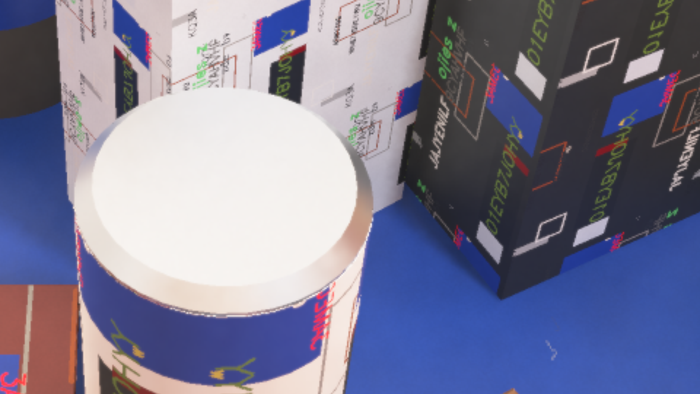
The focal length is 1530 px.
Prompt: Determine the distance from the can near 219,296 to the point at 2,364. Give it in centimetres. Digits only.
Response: 13.9

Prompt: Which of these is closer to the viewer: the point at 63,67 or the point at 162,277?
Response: point at 162,277

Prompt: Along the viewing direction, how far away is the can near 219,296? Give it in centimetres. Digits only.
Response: 31.4

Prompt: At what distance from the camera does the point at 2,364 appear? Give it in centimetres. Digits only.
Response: 43.0

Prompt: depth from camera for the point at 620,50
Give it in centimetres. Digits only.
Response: 40.8

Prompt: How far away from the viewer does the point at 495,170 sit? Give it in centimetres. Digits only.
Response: 44.8

